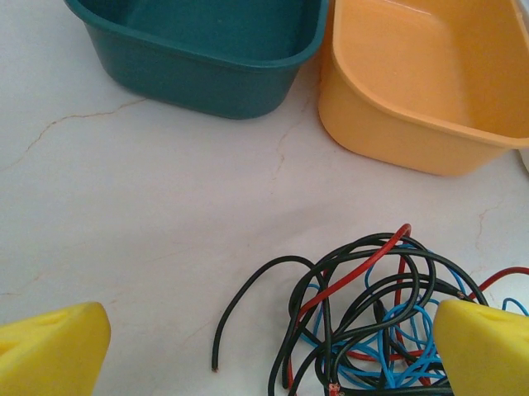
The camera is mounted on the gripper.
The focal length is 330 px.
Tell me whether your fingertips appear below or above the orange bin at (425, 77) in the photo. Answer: below
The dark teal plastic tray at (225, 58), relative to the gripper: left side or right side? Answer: left
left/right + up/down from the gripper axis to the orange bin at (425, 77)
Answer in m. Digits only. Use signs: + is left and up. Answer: (-0.151, 0.042)
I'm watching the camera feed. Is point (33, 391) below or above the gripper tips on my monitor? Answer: below
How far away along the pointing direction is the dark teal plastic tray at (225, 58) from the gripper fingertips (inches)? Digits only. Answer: 5.1
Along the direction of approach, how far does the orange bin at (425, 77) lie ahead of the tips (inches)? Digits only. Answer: 10.3
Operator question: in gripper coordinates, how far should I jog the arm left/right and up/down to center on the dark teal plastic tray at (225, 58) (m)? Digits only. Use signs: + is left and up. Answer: (0.025, 0.064)
